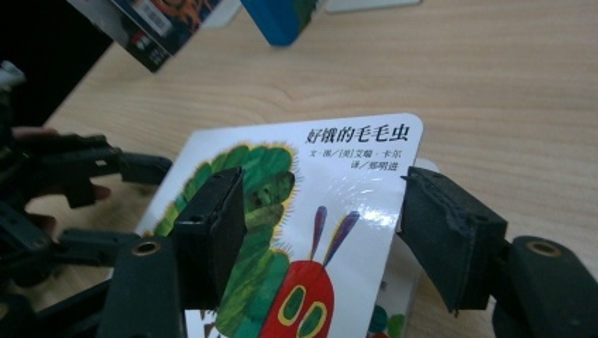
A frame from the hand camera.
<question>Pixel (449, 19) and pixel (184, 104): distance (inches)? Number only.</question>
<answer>9.3</answer>
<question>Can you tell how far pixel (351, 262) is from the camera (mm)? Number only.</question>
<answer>97</answer>
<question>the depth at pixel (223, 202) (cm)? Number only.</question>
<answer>7.8</answer>
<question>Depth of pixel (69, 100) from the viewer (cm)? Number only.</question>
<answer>47.5</answer>
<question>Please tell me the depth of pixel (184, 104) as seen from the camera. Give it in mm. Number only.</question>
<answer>299</answer>
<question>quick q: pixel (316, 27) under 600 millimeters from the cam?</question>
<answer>yes</answer>
